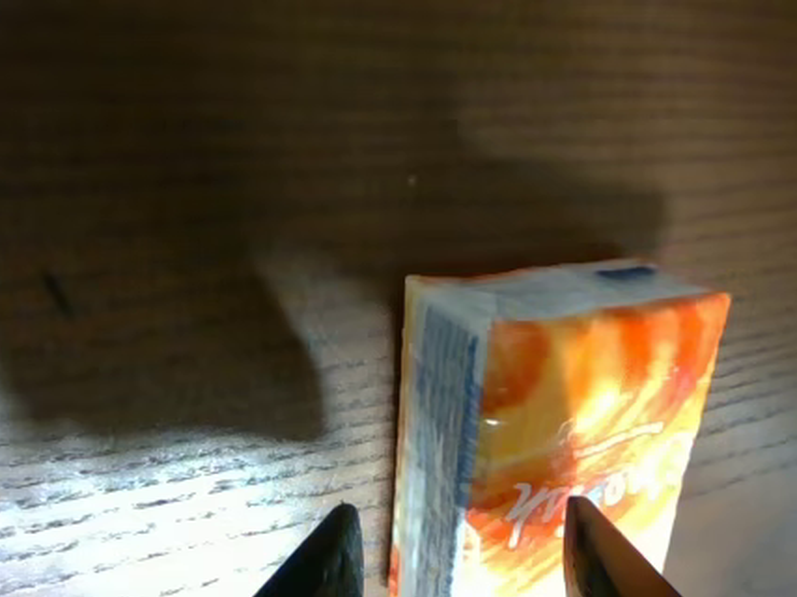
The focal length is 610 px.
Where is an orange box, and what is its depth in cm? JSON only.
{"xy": [559, 355], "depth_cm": 9.1}
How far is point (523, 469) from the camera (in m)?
0.096
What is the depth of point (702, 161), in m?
0.123
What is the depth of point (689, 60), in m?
0.112
